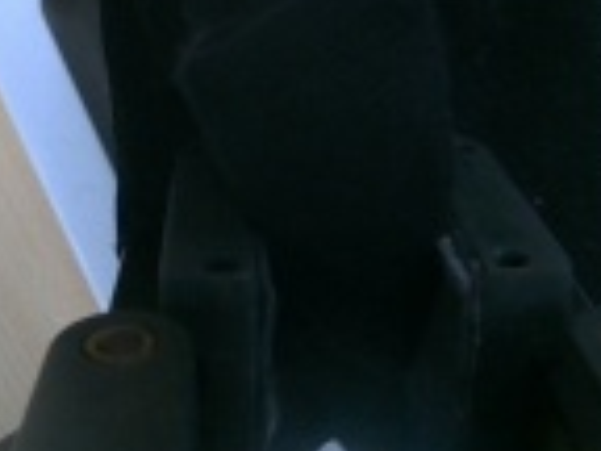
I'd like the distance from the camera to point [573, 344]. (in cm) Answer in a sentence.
It's roughly 7.3 cm from the lens.
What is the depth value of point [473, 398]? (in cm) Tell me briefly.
7.7 cm, roughly.
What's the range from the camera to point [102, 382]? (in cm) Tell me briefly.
Close to 6.7 cm.
